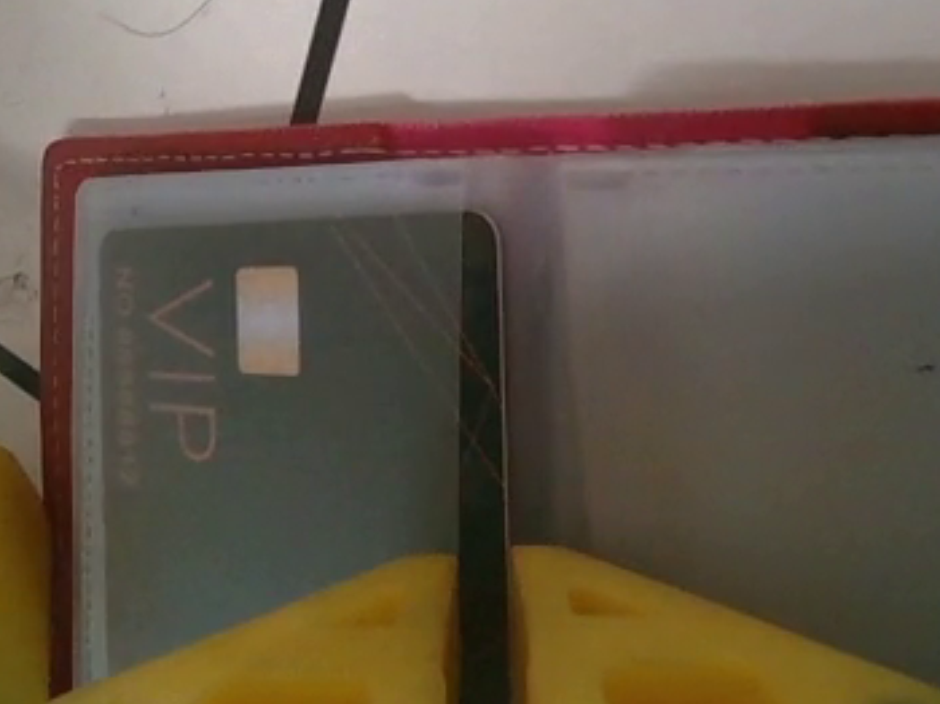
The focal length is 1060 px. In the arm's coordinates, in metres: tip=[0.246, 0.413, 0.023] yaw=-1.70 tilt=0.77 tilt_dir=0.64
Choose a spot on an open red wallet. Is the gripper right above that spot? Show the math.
Open red wallet: at (890, 366)
Spot straight below the gripper: (539, 580)
Offset right in the picture: about 0.034 m
Offset up in the picture: about 0.021 m
Picture right, in the arm's axes = (cos(yaw), sin(yaw)) = (cos(-1.70), sin(-1.70)) = (-0.129, -0.992)
Picture up, in the arm's axes = (-sin(yaw), cos(yaw)) = (0.992, -0.129)
Move = offset right * picture right + offset up * picture up = 0.034 * (-0.129, -0.992) + 0.021 * (0.992, -0.129) = (0.016, -0.036) m
Target = tip + move = (0.246, 0.413) + (0.016, -0.036) = (0.262, 0.377) m
Length of the move = sqrt(0.016^2 + (-0.036)^2) = 0.039 m
Lined up (within 0.02 m)? 0.039 >= 0.02, so no
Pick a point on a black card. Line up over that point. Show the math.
Black card: at (479, 366)
Spot straight below the gripper: (539, 580)
Offset right in the picture: about -0.002 m
Offset up in the picture: about 0.021 m
Picture right, in the arm's axes = (cos(yaw), sin(yaw)) = (cos(-1.70), sin(-1.70)) = (-0.129, -0.992)
Picture up, in the arm's axes = (-sin(yaw), cos(yaw)) = (0.992, -0.129)
Move = offset right * picture right + offset up * picture up = -0.002 * (-0.129, -0.992) + 0.021 * (0.992, -0.129) = (0.021, -0.001) m
Target = tip + move = (0.246, 0.413) + (0.021, -0.001) = (0.267, 0.412) m
Length of the move = sqrt(0.021^2 + (-0.001)^2) = 0.021 m
Lined up to begin with (within 0.02 m)? 0.021 >= 0.02, so no
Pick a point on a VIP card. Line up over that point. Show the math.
VIP card: at (272, 447)
Spot straight below the gripper: (539, 580)
Offset right in the picture: about -0.026 m
Offset up in the picture: about 0.013 m
Picture right, in the arm's axes = (cos(yaw), sin(yaw)) = (cos(-1.70), sin(-1.70)) = (-0.129, -0.992)
Picture up, in the arm's axes = (-sin(yaw), cos(yaw)) = (0.992, -0.129)
Move = offset right * picture right + offset up * picture up = -0.026 * (-0.129, -0.992) + 0.013 * (0.992, -0.129) = (0.016, 0.024) m
Target = tip + move = (0.246, 0.413) + (0.016, 0.024) = (0.262, 0.437) m
Length of the move = sqrt(0.016^2 + 0.024^2) = 0.029 m
Lined up to begin with (within 0.02 m)? 0.029 >= 0.02, so no
